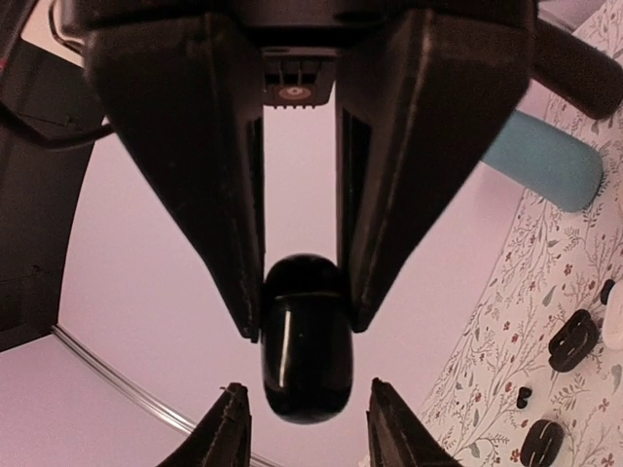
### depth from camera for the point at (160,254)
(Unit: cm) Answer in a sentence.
The depth is 69.3 centimetres.

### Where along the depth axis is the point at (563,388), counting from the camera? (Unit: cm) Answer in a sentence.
It's roughly 25.0 centimetres from the lens.

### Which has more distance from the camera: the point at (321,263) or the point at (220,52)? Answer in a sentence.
The point at (321,263) lies farther out.

